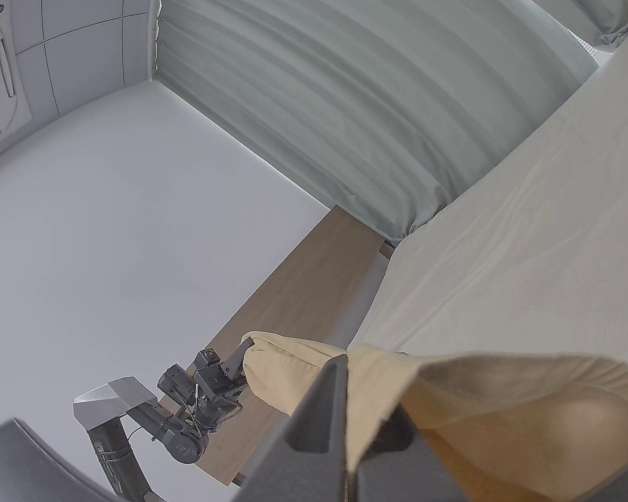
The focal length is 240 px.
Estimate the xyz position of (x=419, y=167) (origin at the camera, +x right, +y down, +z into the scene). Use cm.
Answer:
(51.8, -41.0, 108.1)

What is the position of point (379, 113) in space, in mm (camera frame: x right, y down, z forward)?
(304, -663, 1031)

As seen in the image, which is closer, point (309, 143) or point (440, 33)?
point (440, 33)

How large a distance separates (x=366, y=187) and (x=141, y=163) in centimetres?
142.2

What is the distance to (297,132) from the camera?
4.447 ft

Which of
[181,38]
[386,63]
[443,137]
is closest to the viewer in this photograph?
[386,63]

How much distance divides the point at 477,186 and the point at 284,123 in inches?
44.54

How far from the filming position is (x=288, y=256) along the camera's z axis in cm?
127.2

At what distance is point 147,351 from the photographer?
906mm

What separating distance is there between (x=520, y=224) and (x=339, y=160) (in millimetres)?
1048

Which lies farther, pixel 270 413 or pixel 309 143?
pixel 309 143

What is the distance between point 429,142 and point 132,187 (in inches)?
65.11

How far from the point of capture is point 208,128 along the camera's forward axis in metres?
1.61

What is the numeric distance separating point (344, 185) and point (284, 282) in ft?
2.27

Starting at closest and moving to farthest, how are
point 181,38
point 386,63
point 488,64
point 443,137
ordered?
point 488,64, point 386,63, point 443,137, point 181,38

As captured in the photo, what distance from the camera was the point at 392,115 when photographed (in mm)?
1022

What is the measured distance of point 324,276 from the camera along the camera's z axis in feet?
4.17

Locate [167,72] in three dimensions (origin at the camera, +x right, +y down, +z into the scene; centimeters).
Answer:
(-126.3, -142.0, 154.7)

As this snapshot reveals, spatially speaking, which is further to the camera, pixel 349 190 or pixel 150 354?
pixel 349 190

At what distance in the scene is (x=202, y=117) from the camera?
1.64m

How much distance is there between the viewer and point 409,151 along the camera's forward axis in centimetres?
105.7

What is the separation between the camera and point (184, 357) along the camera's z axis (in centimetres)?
93.9

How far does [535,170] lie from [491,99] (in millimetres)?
414
